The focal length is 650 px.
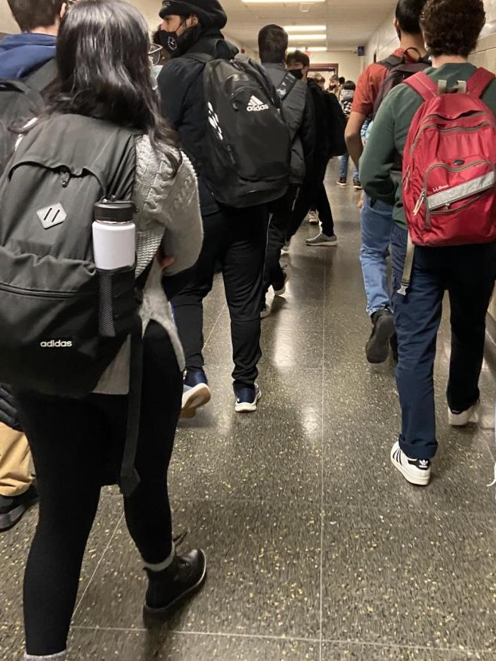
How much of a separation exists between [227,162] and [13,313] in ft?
4.65

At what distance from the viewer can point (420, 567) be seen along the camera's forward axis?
190 centimetres

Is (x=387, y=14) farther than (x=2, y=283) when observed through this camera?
Yes

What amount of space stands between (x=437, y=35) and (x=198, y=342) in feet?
4.73

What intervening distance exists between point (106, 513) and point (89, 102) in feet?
4.65

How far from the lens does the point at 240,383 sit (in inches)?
112

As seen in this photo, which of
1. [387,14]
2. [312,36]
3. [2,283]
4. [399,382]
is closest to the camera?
[2,283]

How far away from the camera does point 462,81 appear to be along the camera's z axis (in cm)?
200

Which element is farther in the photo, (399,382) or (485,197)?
(399,382)

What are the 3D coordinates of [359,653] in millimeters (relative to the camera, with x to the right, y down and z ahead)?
(275, 794, 1624)

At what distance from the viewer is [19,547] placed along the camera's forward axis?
2.04 meters

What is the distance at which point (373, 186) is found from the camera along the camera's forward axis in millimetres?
2460

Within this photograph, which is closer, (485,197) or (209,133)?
(485,197)

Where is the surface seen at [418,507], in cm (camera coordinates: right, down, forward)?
(57, 59, 217)

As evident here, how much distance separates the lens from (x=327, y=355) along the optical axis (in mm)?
3451

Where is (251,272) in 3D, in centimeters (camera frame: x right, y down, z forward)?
(1, -24, 267)

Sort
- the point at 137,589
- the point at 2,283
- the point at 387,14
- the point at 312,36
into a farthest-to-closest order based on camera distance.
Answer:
the point at 312,36 > the point at 387,14 > the point at 137,589 > the point at 2,283

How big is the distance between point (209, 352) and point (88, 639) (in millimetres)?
1957

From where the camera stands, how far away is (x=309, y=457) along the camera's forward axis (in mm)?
2494

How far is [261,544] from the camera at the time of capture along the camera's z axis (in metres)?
2.03

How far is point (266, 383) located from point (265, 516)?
1.04m

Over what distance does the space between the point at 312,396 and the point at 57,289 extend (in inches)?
79.5

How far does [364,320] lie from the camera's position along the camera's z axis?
3.94 meters
